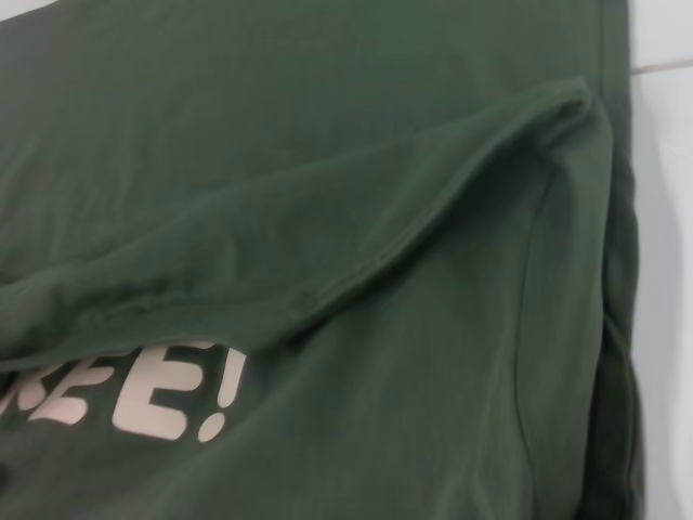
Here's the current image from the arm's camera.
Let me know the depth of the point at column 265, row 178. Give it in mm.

About 332mm.

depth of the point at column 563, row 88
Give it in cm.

About 27.8cm.

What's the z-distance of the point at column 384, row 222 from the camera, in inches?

About 11.3in.

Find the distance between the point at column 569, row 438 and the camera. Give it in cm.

About 22.0cm.

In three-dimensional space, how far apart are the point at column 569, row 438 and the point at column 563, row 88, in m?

About 0.145m.

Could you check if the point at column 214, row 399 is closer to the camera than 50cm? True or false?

True.

